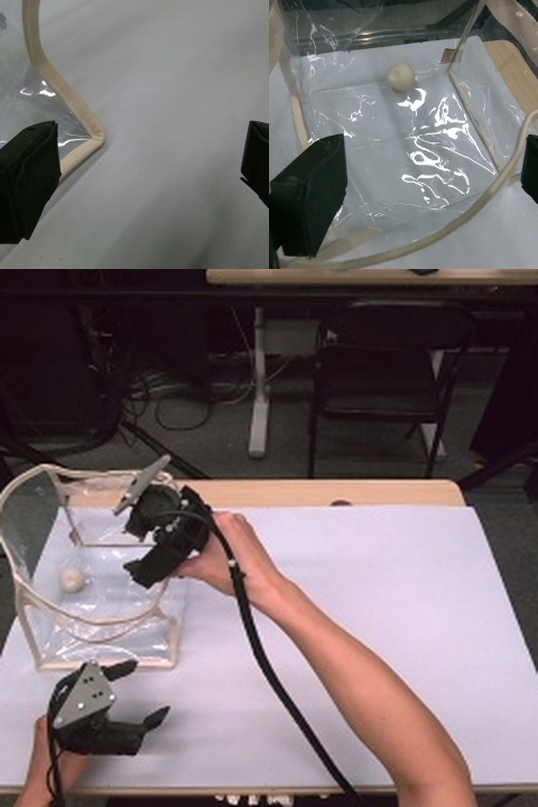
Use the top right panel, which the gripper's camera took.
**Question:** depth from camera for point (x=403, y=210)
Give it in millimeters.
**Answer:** 294 mm or so.

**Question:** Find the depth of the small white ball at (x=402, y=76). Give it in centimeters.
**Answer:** Around 37.6 cm.

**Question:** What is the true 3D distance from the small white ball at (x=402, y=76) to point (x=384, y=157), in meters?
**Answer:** About 0.133 m.

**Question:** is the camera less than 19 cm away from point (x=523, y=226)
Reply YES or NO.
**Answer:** NO

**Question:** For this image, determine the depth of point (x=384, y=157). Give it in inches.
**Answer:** Depth: 12.6 in.

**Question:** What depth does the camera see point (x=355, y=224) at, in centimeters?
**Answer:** It's 27.9 cm away.

